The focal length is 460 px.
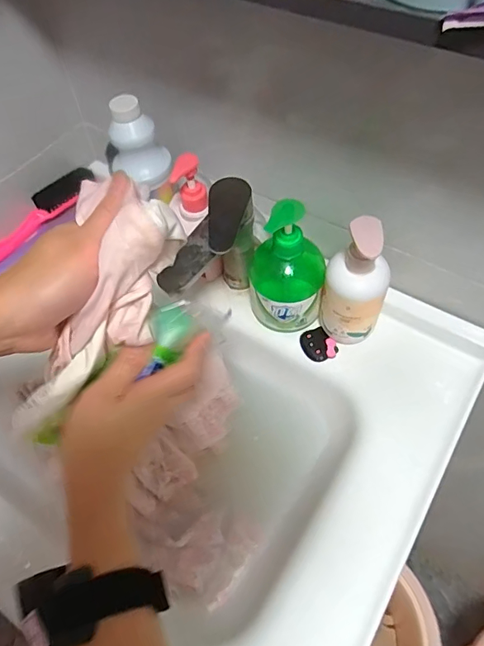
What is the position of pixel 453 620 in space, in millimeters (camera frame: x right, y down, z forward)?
(477, 673, 1045)

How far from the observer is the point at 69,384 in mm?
294

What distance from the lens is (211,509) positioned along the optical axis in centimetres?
48.9

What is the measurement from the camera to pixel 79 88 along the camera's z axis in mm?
609

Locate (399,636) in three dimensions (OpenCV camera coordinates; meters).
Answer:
(0.329, 0.656, 0.968)

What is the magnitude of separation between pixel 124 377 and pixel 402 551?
0.285 meters

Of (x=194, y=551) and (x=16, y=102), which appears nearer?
(x=194, y=551)

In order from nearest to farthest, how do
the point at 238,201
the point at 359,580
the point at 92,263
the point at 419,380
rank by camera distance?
the point at 92,263 < the point at 359,580 < the point at 238,201 < the point at 419,380

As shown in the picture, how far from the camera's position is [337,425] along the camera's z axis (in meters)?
0.505

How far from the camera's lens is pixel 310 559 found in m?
0.408

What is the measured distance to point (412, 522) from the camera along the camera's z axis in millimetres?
412

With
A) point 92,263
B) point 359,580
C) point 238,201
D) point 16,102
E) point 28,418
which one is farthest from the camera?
point 16,102

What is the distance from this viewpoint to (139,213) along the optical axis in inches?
10.60

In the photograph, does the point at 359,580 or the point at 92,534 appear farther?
the point at 359,580

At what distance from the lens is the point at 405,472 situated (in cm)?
44.2

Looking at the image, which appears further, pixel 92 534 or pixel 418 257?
pixel 418 257

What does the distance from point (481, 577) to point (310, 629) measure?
36.61 inches

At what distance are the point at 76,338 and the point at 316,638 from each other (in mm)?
303

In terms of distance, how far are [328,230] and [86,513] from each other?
397 mm

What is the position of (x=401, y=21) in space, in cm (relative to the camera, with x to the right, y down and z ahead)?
(9.1, -17.1, 26.4)

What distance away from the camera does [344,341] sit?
523 millimetres

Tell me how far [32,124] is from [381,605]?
2.258 ft

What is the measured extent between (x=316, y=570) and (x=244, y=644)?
0.083 m
